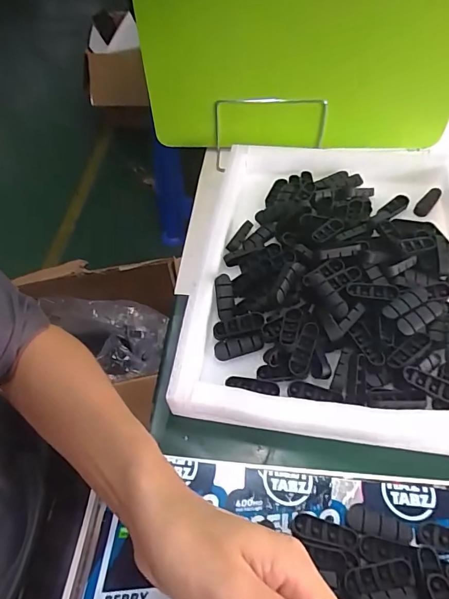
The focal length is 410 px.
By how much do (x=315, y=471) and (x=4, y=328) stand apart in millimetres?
282

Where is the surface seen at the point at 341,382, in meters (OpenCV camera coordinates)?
(0.103, 0.073, 0.361)

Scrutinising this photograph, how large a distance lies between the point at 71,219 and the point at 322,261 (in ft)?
5.049

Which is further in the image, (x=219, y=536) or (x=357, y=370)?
(x=357, y=370)

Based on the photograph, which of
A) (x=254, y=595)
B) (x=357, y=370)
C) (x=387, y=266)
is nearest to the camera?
(x=254, y=595)

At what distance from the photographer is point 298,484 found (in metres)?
0.337

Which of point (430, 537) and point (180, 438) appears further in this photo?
point (180, 438)

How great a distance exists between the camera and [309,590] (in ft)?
0.672

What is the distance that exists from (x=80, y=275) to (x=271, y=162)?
2.461ft

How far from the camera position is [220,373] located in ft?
1.236

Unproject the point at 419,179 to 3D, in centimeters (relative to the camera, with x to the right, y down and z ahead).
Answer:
(24.5, -15.0, 51.5)

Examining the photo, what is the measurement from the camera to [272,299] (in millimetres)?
398

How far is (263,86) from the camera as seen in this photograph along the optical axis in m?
0.493

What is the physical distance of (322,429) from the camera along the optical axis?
34.1 centimetres

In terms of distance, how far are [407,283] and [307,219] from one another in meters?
0.124

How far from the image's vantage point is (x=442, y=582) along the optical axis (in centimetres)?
27.6

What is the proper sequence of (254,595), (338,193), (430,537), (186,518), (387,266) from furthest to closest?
1. (338,193)
2. (387,266)
3. (430,537)
4. (186,518)
5. (254,595)

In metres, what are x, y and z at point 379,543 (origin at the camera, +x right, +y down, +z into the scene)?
(0.116, 0.182, 0.308)

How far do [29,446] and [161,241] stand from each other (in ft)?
4.001

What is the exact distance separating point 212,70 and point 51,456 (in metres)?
0.482

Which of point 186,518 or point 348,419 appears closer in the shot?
point 186,518

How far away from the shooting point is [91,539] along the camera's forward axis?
1.049 feet

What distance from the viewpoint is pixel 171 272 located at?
111.5cm
